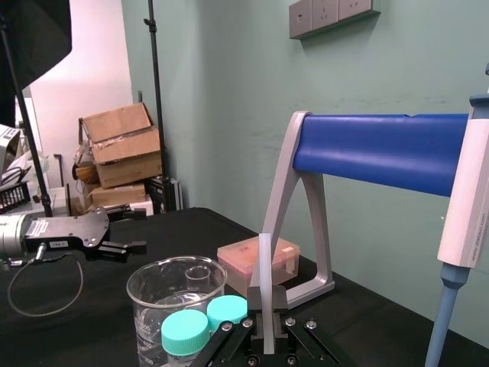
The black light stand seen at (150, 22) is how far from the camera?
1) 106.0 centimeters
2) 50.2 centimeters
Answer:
1
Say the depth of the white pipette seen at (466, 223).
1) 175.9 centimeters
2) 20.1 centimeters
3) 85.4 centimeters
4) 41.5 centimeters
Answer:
2
